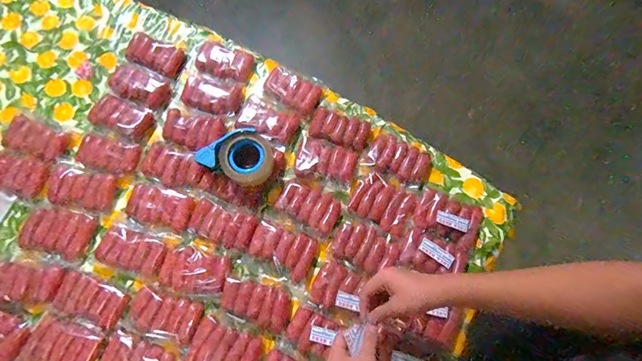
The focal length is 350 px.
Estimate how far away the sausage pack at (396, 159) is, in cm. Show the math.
Opposite edges: (368, 147), (428, 176)
Physical span ≈ 14.8 cm
Apparent span = sqrt((428 - 368)^2 + (176 - 147)^2) = 67 px
Depth = focal length * physical span / apparent span = 350 * 14.8 / 67 = 77.3 cm
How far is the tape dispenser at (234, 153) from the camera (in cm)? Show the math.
Opposite edges: (194, 157), (274, 157)
Physical span ≈ 16.7 cm
Apparent span = 274 - 194 = 80 px
Depth = focal length * physical span / apparent span = 350 * 16.7 / 80 = 73.1 cm
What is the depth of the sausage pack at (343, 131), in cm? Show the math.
Opposite edges: (311, 120), (369, 138)
Physical span ≈ 13.7 cm
Apparent span = sqrt((369 - 311)^2 + (138 - 120)^2) = 61 px
Depth = focal length * physical span / apparent span = 350 * 13.7 / 61 = 78.6 cm
